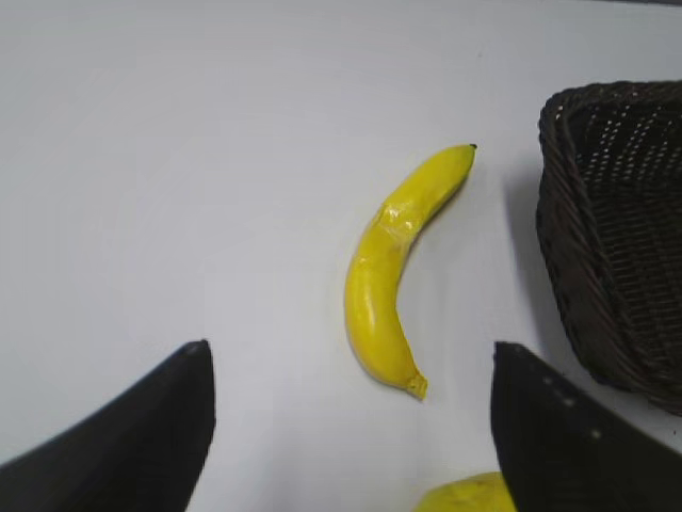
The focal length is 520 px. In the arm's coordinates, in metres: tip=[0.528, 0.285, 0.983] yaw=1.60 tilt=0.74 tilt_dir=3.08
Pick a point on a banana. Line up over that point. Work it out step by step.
Banana: at (391, 272)
Spot straight below the gripper: (317, 425)
Offset right in the image ≈ 0.046 m
Offset up in the image ≈ 0.095 m
Image right, in the arm's axes = (cos(yaw), sin(yaw)) = (cos(1.60), sin(1.60)) = (-0.029, 1.000)
Image up, in the arm's axes = (-sin(yaw), cos(yaw)) = (-1.000, -0.029)
Move = offset right · image right + offset up · image up = 0.046 · (-0.029, 1.000) + 0.095 · (-1.000, -0.029) = (-0.096, 0.043) m
New position = tip + move = (0.528, 0.285) + (-0.096, 0.043) = (0.432, 0.328) m
Distance to move = √((-0.096)² + 0.043²) = 0.105 m
Lined up already (within 0.02 m)? 0.105 ≥ 0.02, so no
